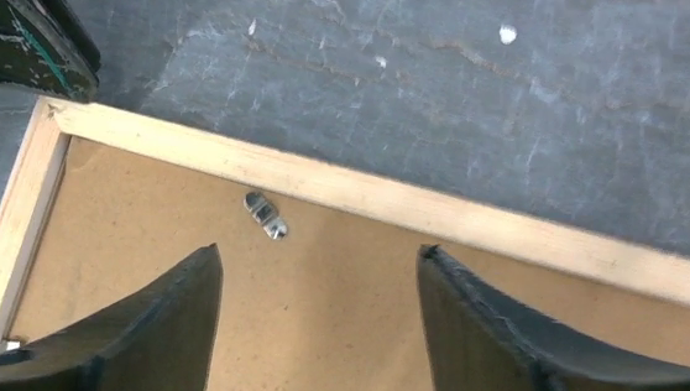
<question>dist the surface at (136, 306) to the surface at (40, 358)?</question>
<answer>0.026 m</answer>
<question>Compared with the surface at (40, 358), is the surface at (136, 306) closer to the camera? Reply YES or NO.</question>
<answer>NO</answer>
<question>Give the 3D distance separating the surface at (639, 24) and the surface at (683, 170).</question>
<answer>0.065 m</answer>
<question>distance camera the surface at (322, 342)</question>
<answer>0.209 m</answer>
<question>What distance is the surface at (255, 104) from the camera at?</question>
<answer>0.233 m</answer>
<question>What's the depth to the surface at (683, 170)?</question>
<answer>0.223 m</answer>
<question>The surface at (639, 24) further away than the surface at (581, 376)? Reply YES or NO.</question>
<answer>YES</answer>
